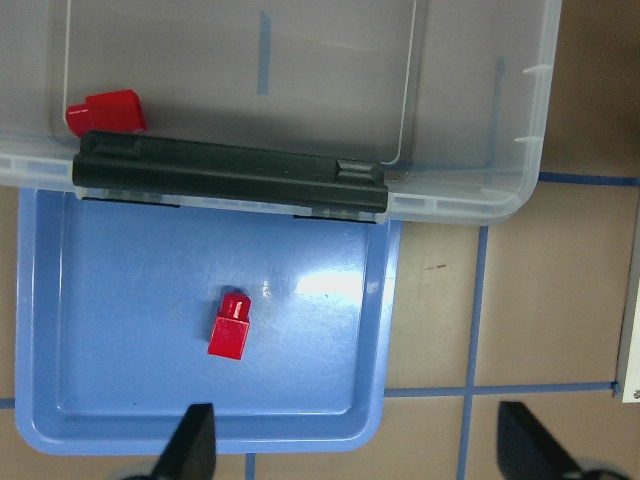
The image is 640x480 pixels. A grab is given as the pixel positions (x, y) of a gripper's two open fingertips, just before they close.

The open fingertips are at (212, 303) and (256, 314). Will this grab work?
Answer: Yes

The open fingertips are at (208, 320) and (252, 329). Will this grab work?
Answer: Yes

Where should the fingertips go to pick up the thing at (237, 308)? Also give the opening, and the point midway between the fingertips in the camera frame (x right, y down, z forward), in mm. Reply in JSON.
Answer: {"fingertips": [[203, 315], [258, 326]], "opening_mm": 53, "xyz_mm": [-88, 78, 440]}

